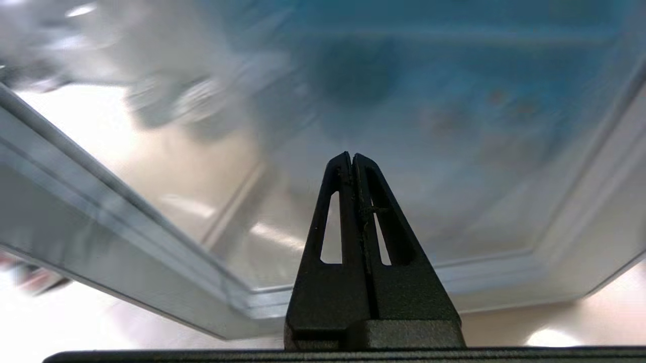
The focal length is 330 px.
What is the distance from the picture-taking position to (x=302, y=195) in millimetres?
480

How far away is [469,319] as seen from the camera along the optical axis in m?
0.344

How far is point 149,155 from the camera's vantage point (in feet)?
2.091

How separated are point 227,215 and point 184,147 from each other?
223mm

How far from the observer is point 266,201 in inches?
19.59

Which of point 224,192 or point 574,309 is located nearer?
point 574,309

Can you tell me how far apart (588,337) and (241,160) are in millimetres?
497

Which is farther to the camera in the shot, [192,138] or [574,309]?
[192,138]

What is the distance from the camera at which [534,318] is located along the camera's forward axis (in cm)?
33.4

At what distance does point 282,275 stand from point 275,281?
1.2 cm

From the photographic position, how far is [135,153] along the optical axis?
0.653 m

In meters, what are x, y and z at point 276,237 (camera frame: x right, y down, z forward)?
(-0.068, 0.078, 0.460)

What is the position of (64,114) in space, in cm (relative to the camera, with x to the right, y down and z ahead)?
(-64.3, -16.5, 80.4)

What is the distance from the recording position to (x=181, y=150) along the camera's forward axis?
61.8cm

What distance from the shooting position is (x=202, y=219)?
50.6 cm

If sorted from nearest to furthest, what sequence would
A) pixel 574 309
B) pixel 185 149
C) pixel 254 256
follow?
1. pixel 574 309
2. pixel 254 256
3. pixel 185 149

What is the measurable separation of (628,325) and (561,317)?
5.3 centimetres

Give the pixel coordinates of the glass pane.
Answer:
(454, 152)
